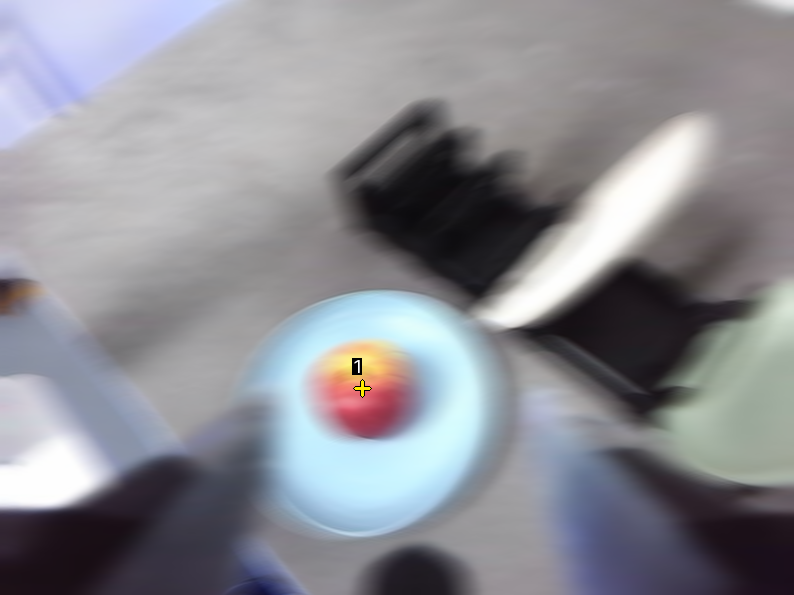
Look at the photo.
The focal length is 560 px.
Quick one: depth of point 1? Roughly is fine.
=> 394 mm
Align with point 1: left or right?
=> left
